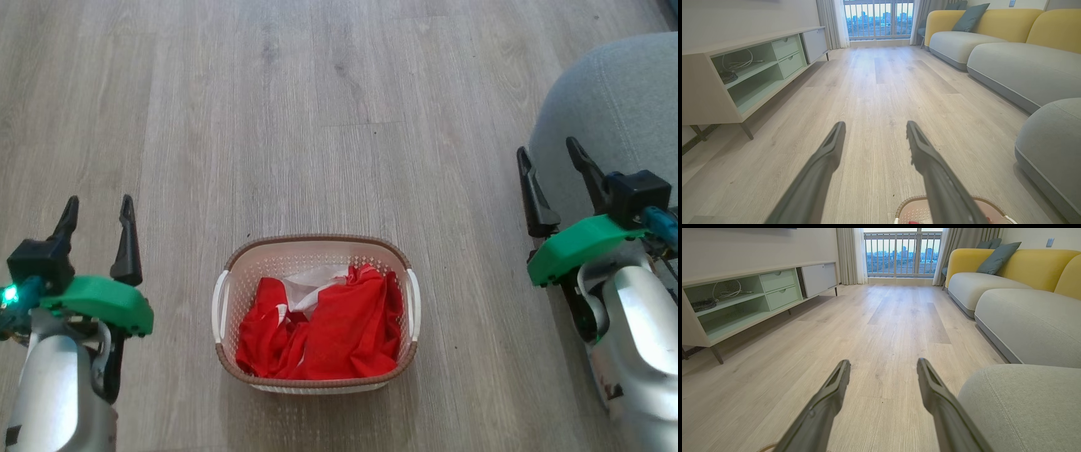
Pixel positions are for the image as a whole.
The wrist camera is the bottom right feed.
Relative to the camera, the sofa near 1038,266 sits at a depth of 156 cm.
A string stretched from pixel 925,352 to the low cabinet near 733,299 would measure 141 cm.
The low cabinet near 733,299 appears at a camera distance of 116 cm.
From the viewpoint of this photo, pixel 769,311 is 145 cm away.
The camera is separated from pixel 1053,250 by 150 cm.
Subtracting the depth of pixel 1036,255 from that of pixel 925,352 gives -43 cm.
